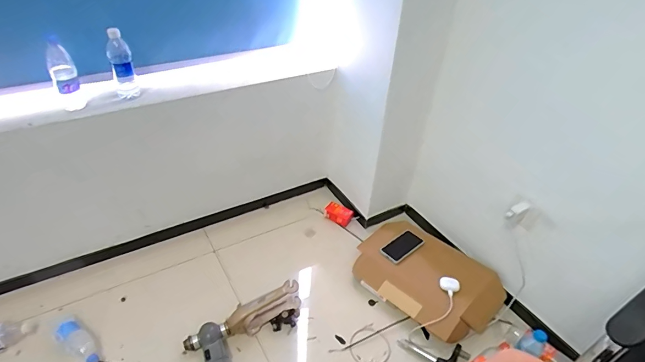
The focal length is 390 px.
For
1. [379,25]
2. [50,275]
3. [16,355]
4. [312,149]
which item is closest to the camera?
[16,355]

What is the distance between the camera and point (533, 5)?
1.154 metres

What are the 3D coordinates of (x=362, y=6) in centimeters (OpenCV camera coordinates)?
(14.5, -64.5, 144.3)

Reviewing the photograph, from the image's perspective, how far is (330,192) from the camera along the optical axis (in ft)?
5.637

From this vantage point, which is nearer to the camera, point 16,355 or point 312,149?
point 16,355

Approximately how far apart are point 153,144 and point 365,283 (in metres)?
0.837

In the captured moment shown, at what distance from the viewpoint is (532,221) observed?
1.165m

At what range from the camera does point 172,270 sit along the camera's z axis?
1.324m

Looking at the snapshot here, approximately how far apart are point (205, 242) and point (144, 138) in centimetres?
44.5

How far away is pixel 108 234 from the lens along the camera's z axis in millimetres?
1296

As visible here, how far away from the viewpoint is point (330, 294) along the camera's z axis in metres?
1.379

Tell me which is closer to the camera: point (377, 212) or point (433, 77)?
point (433, 77)

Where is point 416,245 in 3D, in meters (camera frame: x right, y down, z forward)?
(0.324, 0.223, 1.360)

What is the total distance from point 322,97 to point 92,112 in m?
0.856

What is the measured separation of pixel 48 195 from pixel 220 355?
71.5 cm

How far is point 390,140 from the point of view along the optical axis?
1361 millimetres

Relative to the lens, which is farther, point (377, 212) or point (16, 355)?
point (377, 212)

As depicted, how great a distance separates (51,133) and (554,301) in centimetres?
147.6

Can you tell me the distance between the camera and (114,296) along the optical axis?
121.4 centimetres

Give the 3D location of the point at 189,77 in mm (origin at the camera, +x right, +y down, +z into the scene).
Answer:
(-453, -354, 1297)

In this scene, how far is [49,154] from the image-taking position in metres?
1.068

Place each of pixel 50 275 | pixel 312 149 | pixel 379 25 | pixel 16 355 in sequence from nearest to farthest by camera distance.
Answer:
1. pixel 16 355
2. pixel 50 275
3. pixel 379 25
4. pixel 312 149

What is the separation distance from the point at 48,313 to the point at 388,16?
153.3 cm
